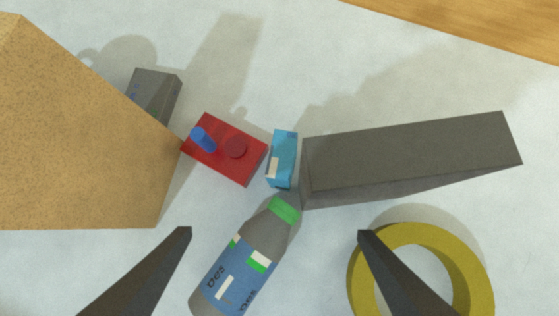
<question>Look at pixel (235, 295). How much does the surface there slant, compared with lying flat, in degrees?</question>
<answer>23°</answer>
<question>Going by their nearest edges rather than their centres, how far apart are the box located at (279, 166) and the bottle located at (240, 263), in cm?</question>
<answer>0.8 cm</answer>
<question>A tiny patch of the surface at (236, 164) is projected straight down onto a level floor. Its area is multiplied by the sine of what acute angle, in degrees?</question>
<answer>90°</answer>
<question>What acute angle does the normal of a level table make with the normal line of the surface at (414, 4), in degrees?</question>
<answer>90°</answer>
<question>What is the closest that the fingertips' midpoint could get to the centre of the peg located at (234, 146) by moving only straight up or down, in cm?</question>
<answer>9.1 cm</answer>
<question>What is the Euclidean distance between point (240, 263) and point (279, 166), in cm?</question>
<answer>8.3 cm</answer>
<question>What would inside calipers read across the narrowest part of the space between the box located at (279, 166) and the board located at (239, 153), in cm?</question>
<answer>1.0 cm</answer>
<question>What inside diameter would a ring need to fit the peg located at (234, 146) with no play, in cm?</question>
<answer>2.2 cm</answer>
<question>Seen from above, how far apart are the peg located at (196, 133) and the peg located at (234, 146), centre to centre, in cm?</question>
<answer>2.7 cm</answer>
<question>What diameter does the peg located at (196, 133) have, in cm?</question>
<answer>1.3 cm</answer>
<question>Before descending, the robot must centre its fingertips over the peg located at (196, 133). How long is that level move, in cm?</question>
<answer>10.9 cm</answer>
